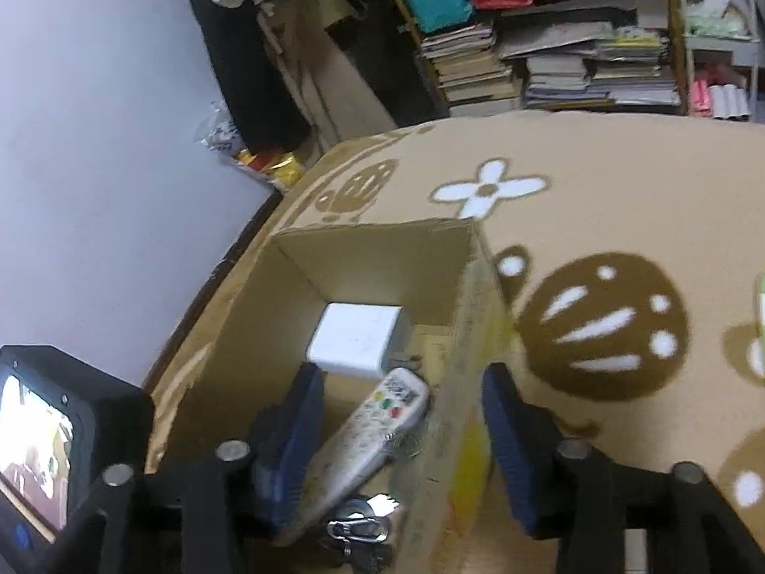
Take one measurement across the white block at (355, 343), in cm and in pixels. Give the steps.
Actual size: about 5.4 cm
Opposite edges: (351, 376), (362, 304)
Apparent size = sqrt((362 - 351)^2 + (376 - 304)^2) = 73 px
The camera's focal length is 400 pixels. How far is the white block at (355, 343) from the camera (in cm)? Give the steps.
Distance from the camera = focal length * actual size / apparent size = 400 * 5.4 / 73 = 29.6 cm
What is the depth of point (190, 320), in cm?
113.3
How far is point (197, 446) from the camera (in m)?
0.196
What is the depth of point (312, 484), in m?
0.227
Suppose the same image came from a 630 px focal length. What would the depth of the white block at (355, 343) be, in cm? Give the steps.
Distance from the camera = focal length * actual size / apparent size = 630 * 5.4 / 73 = 46.6 cm
